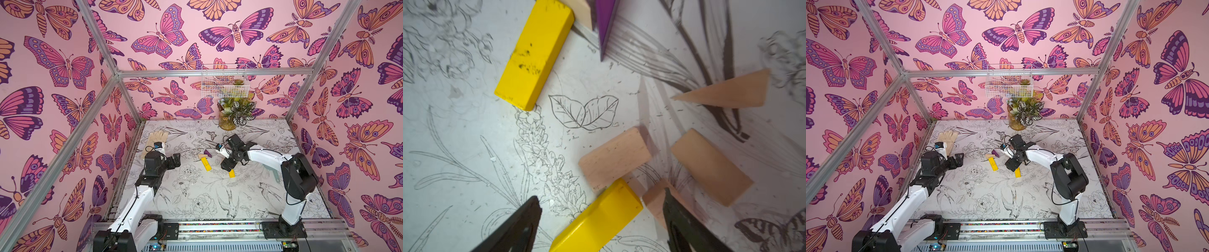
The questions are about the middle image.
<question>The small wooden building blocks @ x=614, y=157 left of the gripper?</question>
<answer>no</answer>
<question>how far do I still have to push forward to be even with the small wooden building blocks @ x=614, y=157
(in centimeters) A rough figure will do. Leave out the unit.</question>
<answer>4</answer>
